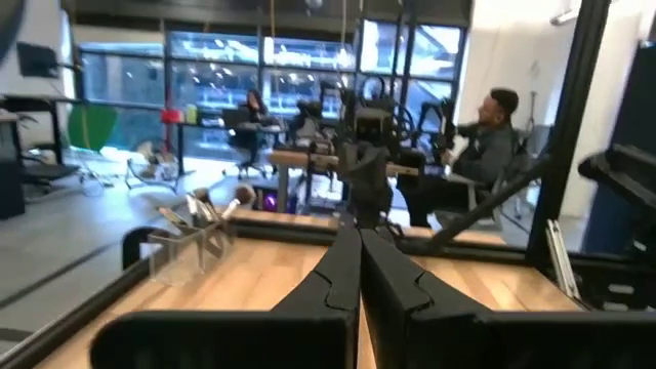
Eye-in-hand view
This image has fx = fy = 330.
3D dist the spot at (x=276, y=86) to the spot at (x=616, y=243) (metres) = 3.9
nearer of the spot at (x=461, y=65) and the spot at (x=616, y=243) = spot at (x=616, y=243)
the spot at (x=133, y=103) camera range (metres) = 4.6
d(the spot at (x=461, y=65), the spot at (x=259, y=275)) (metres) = 4.2
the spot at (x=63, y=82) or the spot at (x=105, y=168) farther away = spot at (x=105, y=168)
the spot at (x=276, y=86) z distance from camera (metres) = 4.4
